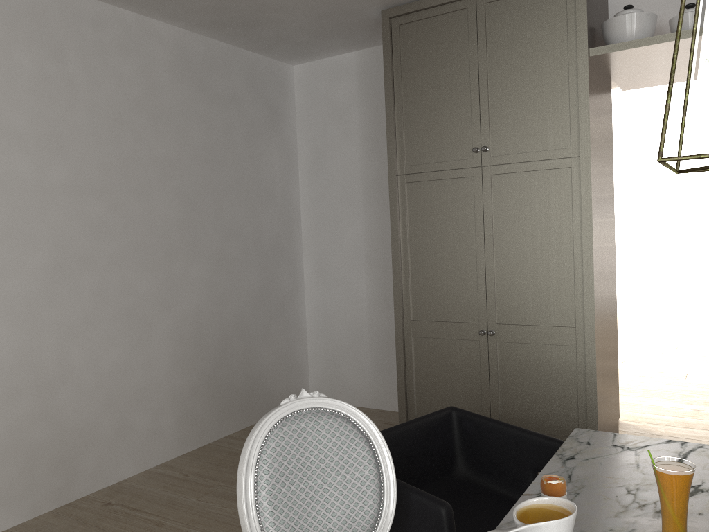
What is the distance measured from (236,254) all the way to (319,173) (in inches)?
34.4

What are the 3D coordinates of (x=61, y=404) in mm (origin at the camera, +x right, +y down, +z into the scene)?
(-1340, 633, 2813)

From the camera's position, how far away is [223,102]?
3.71m

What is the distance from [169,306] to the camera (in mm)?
3344

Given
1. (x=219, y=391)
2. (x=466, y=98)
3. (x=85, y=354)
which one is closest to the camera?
(x=85, y=354)

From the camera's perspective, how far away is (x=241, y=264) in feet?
12.6

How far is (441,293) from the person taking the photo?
3257mm

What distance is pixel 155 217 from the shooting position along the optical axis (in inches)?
129

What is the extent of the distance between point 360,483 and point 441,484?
0.67 meters

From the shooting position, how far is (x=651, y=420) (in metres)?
3.63

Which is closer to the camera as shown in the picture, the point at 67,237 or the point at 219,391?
the point at 67,237

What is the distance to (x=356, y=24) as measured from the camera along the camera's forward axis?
351 cm

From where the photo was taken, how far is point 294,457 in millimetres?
1324

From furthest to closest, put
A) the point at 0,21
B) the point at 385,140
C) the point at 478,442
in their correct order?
the point at 385,140 > the point at 0,21 > the point at 478,442

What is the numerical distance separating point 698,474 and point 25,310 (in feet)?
8.45

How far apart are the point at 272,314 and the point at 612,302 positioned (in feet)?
6.85

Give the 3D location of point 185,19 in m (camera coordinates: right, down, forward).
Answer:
(-0.91, -1.33, 3.30)

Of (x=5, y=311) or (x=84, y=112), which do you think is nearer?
(x=5, y=311)

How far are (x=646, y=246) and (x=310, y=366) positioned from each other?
5940 mm

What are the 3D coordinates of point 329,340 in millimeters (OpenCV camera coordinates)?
(-172, 520, 4289)

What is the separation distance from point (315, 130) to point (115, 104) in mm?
1488

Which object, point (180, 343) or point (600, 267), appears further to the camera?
point (180, 343)

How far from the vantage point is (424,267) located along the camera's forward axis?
3.30 m
